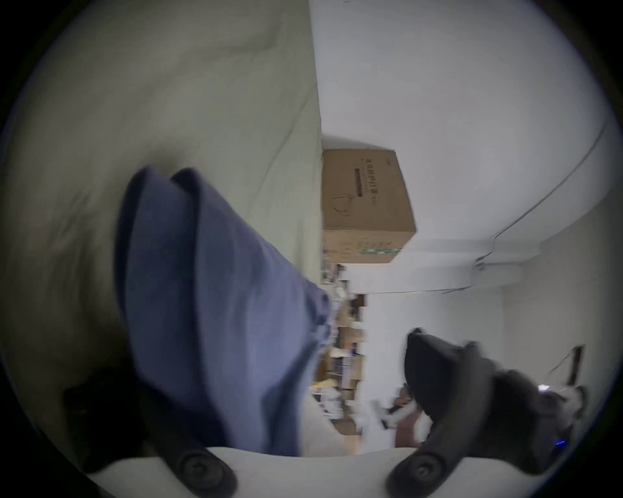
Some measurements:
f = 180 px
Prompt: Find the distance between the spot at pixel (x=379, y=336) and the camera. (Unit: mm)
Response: Around 2807 millimeters.

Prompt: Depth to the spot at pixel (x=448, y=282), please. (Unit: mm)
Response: 2873 millimeters or so.

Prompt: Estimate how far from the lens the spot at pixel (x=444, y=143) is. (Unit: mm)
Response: I'd say 885 millimeters.

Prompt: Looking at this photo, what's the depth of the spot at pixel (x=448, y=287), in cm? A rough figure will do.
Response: I'd estimate 284 centimeters.

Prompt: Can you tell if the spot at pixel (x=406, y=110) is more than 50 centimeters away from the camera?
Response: Yes.

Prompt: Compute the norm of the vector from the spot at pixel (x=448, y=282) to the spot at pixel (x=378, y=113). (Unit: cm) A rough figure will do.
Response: Best guess: 335 centimeters.

